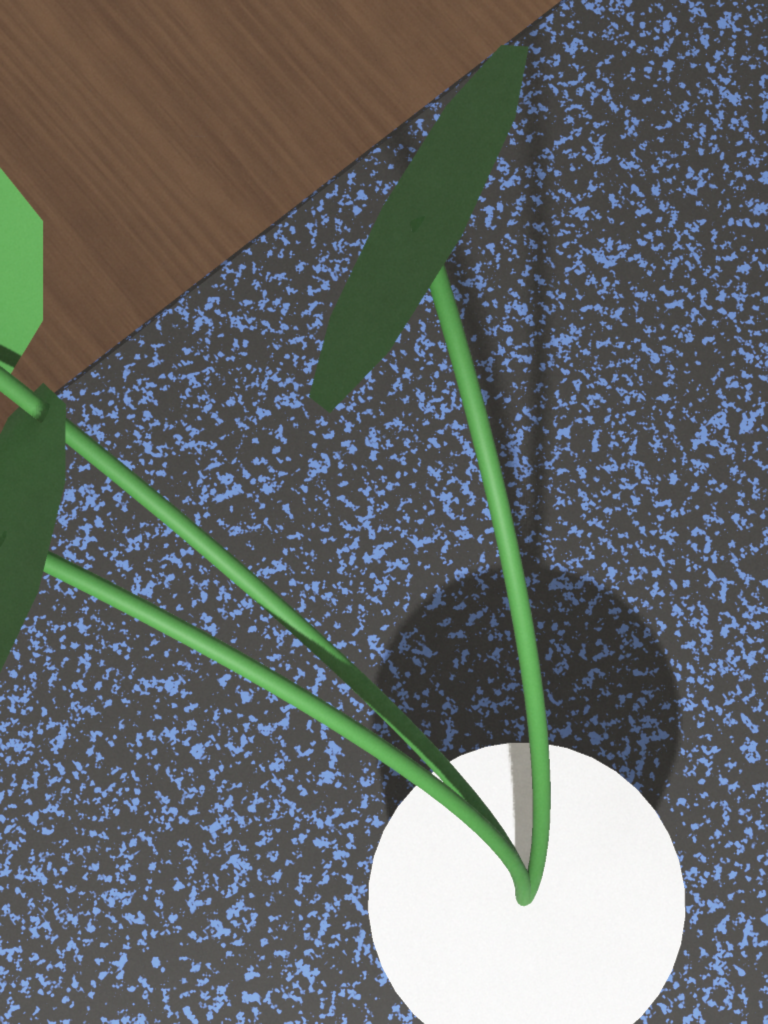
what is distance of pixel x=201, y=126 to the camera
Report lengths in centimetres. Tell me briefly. Looks like 135.4 cm.
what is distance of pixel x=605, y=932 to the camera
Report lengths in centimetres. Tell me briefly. Looks like 56.8 cm.
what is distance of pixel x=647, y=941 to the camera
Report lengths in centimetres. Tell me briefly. Looks like 56.7 cm.
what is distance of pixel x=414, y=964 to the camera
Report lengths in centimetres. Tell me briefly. Looks like 56.5 cm.
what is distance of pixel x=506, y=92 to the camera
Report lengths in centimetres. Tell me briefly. Looks like 41.4 cm.
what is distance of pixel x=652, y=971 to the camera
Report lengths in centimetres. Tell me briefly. Looks like 56.5 cm.
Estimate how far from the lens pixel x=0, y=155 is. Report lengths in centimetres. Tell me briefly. Roughly 134.7 cm.
